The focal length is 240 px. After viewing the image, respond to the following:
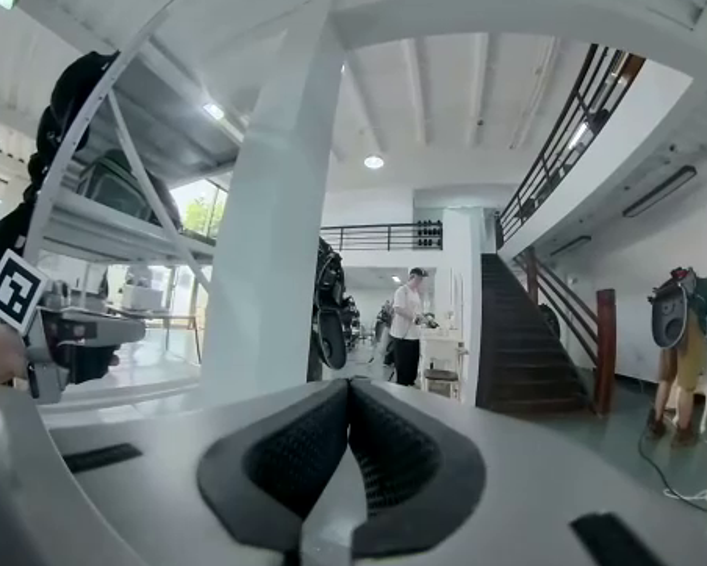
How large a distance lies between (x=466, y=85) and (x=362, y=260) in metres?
5.24

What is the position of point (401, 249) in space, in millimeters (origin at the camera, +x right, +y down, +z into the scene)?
(1363, -946, 6542)

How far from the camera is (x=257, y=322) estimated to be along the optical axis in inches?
22.03

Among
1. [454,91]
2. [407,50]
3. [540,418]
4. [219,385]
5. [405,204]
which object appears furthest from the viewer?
[405,204]

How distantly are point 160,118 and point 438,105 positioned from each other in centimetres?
619.0

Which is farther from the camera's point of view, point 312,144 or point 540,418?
point 540,418

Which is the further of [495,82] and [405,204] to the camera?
[405,204]

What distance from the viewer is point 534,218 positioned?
11.787 feet

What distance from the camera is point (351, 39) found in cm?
83.5

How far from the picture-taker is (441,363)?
2650mm

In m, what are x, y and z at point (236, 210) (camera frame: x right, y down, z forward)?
(-0.340, -0.206, 0.617)

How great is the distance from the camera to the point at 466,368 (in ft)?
7.42

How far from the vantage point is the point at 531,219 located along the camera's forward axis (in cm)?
373.0

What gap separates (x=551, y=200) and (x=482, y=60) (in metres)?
3.19

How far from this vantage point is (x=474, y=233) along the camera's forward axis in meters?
2.34

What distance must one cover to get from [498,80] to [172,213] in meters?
6.22

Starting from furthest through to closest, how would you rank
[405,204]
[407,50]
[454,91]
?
[405,204]
[454,91]
[407,50]

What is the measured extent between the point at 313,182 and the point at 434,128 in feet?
21.43

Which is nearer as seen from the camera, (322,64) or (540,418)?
(322,64)

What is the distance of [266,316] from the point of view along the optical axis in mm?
573

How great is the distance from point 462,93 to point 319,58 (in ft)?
18.30

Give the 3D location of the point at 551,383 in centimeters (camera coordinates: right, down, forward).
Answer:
(236.1, 127.9, 226.0)

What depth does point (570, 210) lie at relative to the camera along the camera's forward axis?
2440mm
